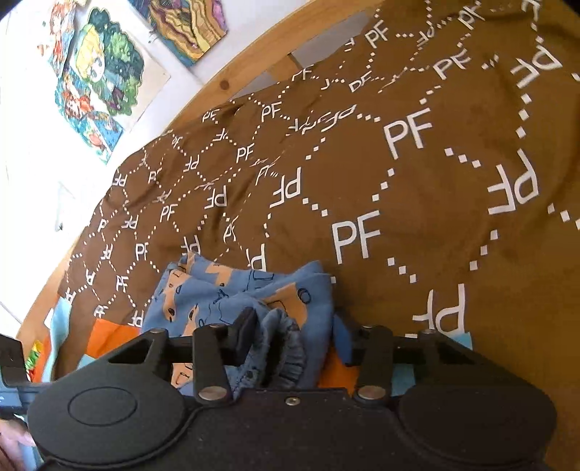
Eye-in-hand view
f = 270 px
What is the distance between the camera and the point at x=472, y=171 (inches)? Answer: about 4.5 inches
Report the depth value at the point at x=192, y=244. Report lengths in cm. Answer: about 33.5 centimeters
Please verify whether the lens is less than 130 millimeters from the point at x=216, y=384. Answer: yes
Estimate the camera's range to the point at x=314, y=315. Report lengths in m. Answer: about 0.152 meters
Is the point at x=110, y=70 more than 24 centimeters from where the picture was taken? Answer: yes
